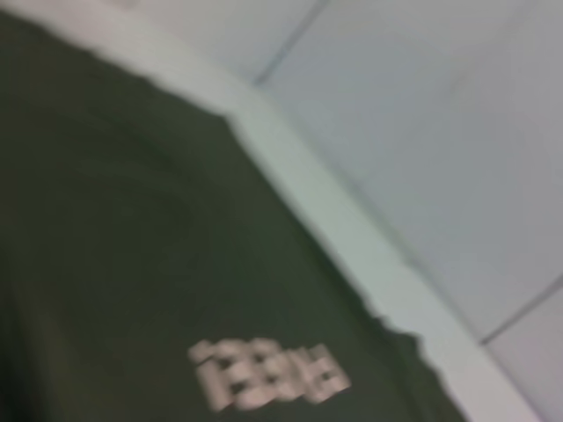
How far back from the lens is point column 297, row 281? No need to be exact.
55 cm

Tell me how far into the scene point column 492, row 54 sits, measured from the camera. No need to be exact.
81 cm

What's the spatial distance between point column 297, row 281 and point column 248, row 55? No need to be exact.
62 cm

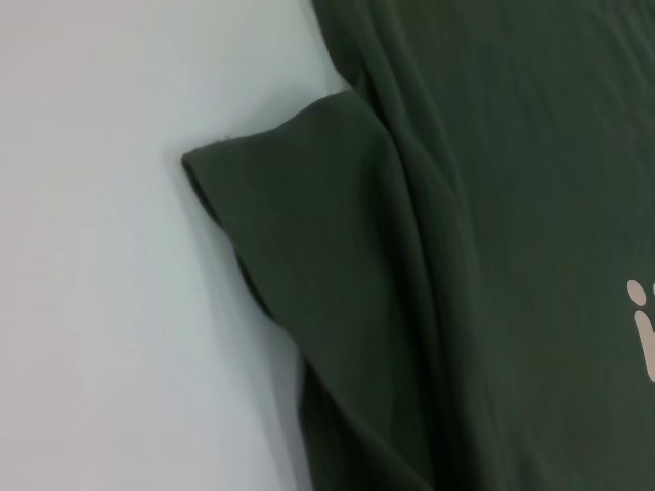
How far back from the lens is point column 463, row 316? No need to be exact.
23 cm

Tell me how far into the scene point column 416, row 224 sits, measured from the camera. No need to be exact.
24 cm

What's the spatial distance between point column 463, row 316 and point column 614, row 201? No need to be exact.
15 cm

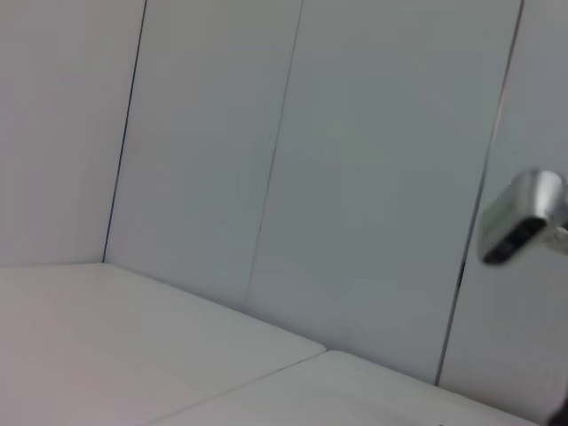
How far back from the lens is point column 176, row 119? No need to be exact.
107 cm

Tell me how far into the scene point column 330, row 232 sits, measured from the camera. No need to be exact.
91 cm

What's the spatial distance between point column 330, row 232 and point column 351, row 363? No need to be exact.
21 cm

